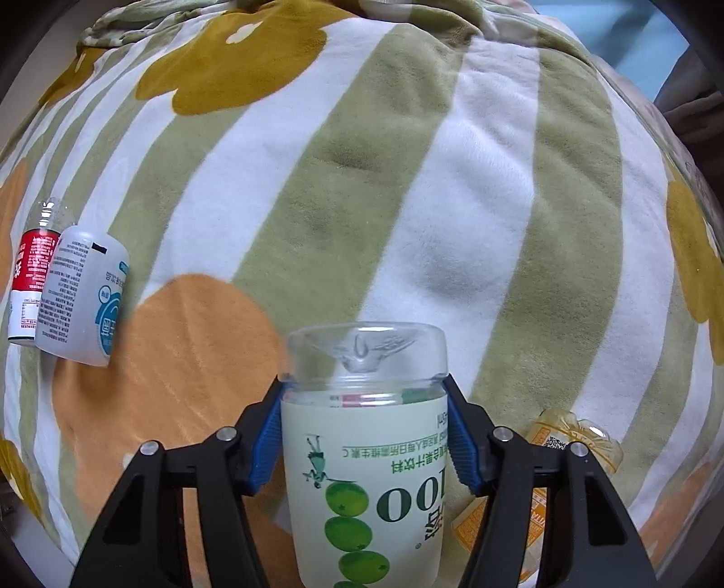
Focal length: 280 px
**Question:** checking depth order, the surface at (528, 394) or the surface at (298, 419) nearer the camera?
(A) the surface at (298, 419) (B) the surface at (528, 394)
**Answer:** (A)

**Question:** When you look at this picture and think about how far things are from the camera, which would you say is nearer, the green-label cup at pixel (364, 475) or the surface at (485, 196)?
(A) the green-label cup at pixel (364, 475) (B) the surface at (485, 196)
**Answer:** (A)

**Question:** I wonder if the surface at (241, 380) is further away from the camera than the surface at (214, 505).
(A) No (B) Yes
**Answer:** (B)

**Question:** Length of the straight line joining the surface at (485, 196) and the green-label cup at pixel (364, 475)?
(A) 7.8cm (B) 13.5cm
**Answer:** (B)

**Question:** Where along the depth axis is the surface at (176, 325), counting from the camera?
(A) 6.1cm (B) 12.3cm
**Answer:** (B)

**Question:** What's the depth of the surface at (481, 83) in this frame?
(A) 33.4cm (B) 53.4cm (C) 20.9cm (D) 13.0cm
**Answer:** (D)

